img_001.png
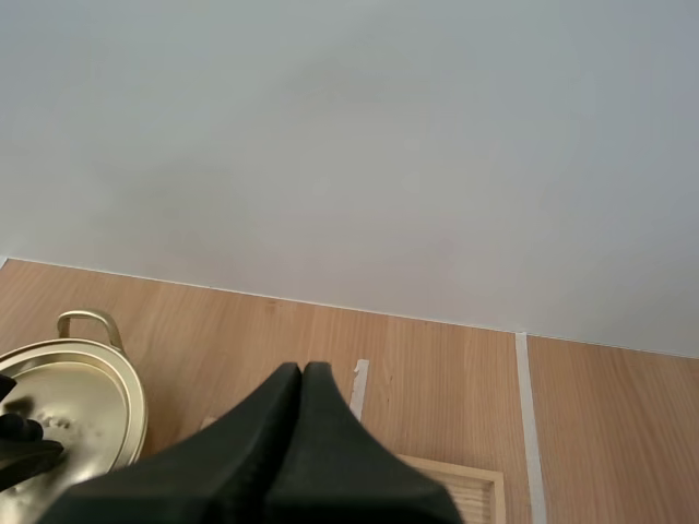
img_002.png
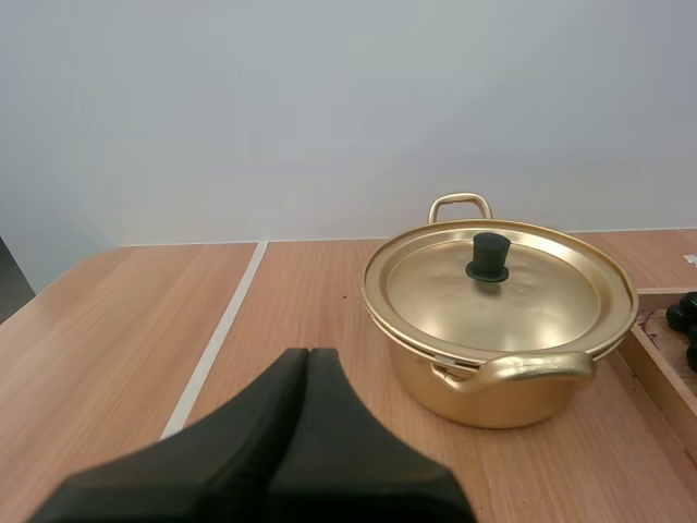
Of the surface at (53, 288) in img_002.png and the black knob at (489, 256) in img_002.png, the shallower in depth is the black knob at (489, 256) in img_002.png.
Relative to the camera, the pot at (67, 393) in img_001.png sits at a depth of 34 cm.
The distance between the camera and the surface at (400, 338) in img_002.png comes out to 24 cm.
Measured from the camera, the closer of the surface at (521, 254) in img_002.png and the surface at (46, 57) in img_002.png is the surface at (521, 254) in img_002.png.
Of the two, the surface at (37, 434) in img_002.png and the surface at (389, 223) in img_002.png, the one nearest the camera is the surface at (37, 434) in img_002.png.
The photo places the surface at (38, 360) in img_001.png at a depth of 35 cm.
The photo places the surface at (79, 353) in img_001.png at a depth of 36 cm.
